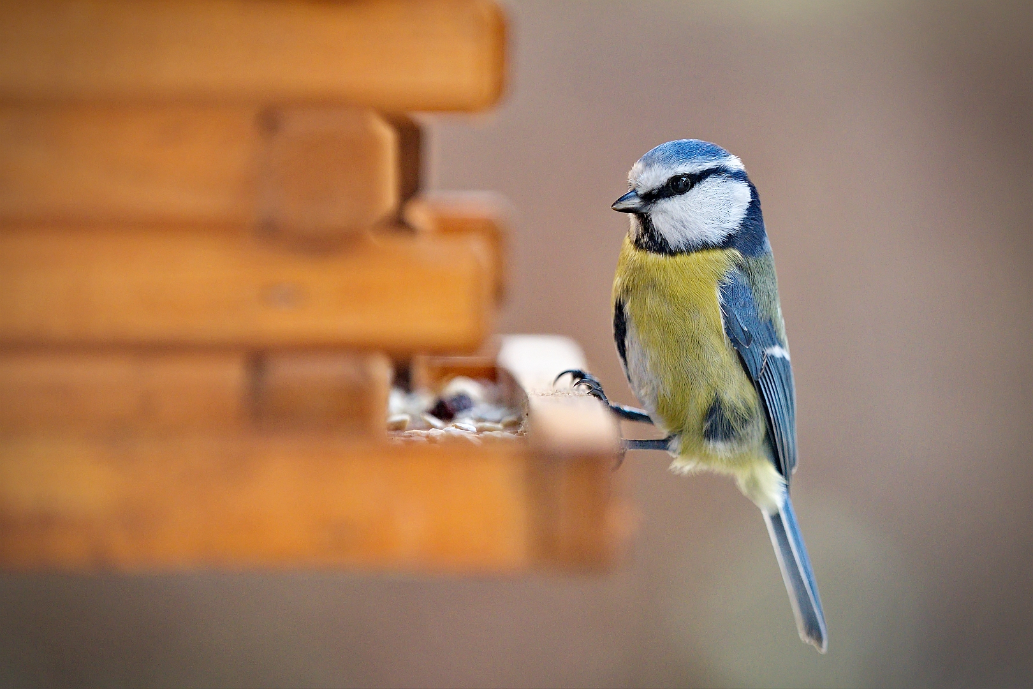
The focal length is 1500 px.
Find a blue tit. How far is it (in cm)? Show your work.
Location: (710, 342)
Opposite edges: (660, 148), (817, 648)
Size in pixels = √((817 − 660)² + (648 − 148)²) = 524 px
Actual size ≈ 11.3 cm
Distance = focal length × actual size ÷ size in pixels = 1500 × 11.3 ÷ 524 = 32.3 cm
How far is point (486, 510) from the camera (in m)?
0.237
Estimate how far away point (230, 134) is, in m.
0.240
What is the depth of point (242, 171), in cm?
24.0
